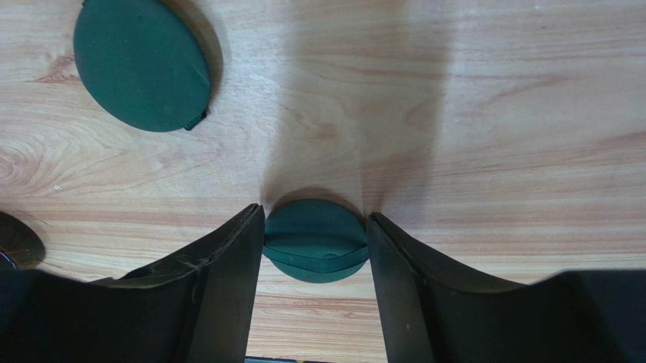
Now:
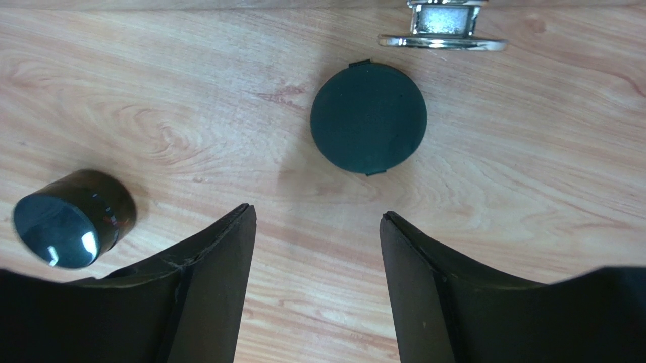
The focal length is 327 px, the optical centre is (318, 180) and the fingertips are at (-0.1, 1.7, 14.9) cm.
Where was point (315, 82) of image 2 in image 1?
[72, 42]
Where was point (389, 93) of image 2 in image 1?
[130, 17]
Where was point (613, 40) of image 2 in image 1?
out of view
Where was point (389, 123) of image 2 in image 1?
[155, 56]
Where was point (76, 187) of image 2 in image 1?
out of view
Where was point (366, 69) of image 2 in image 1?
[97, 2]
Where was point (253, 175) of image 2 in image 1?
[98, 168]
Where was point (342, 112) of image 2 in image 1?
[105, 65]
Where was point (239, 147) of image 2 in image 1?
[66, 143]
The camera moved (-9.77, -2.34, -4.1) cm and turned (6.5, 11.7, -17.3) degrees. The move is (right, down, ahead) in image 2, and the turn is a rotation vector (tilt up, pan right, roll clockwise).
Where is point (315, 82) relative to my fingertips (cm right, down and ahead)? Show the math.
In image 1: (72, 42)
Lens distortion: small
With the camera's turn undone = (72, 42) rotated by (-6.5, -11.7, 17.3) degrees = (26, -21)
Shift in x = 26 − 315 = -289 px
Pixels from centre = 26 − 318 = -292 px
Depth = (focal length × move right − pixels from centre × move ahead) ÷ shift = (327 × (-9.77) − (-292) × (-4.1)) ÷ (-289) = (-3194.79 − 1197.2) ÷ (-289) = -4391.99 ÷ (-289) = 15.2 cm
Right of the camera = (x − centre x) × depth ÷ focal length = (315 − 318) × 15.2 ÷ 327 = -0.1 cm
Down from the camera = (y − centre y) × depth ÷ focal length = (82 − 180) × 15.2 ÷ 327 = -4.6 cm
Offset = (right, down, depth) − fingertips = (-0.1, -4.6, 15.2) − (-0.1, 1.7, 14.9) = (0.0, -6.3, 0.3) cm
If I closed now, would that point be between the fingertips? no
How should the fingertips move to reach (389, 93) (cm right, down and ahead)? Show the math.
In image 1: (130, 17)
Lens distortion: small
With the camera's turn undone = (130, 17) rotated by (-6.5, -11.7, 17.3) degrees = (105, -18)
Shift in x = 105 − 389 = -284 px
Pixels from centre = 105 − 318 = -213 px
Depth = (focal length × move right − pixels from centre × move ahead) ÷ shift = (327 × (-9.77) − (-213) × (-4.1)) ÷ (-284) = (-3194.79 − 873.3) ÷ (-284) = -4068.09 ÷ (-284) = 14.3 cm
Right of the camera = (x − centre x) × depth ÷ focal length = (389 − 318) × 14.3 ÷ 327 = 3.1 cm
Down from the camera = (y − centre y) × depth ÷ focal length = (93 − 180) × 14.3 ÷ 327 = -3.8 cm
Offset = (right, down, depth) − fingertips = (3.1, -3.8, 14.3) − (-0.1, 1.7, 14.9) = (3.2, -5.5, -0.6) cm
If I closed now, would that point be between the fingertips? no
